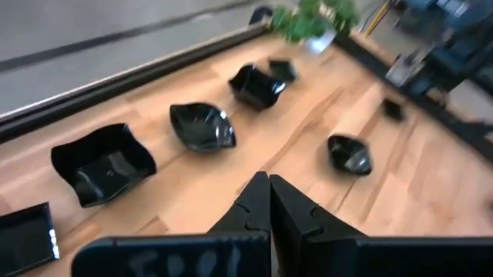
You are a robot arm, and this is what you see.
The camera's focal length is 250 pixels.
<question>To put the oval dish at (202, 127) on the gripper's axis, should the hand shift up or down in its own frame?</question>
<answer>Down.</answer>
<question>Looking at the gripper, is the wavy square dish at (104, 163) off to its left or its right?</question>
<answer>Left.</answer>
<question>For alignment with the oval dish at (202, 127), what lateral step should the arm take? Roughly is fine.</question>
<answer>7 cm left.</answer>
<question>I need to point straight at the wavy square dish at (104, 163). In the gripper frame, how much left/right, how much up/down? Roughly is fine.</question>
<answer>17 cm left / 6 cm down.</answer>
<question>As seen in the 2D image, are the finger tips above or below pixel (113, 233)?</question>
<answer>Above.</answer>
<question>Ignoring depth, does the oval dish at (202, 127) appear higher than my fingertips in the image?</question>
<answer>Yes.</answer>
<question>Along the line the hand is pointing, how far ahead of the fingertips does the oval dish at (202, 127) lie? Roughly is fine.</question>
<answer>21 cm.</answer>
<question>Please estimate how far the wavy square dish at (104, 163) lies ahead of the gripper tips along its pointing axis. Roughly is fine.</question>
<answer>16 cm.</answer>
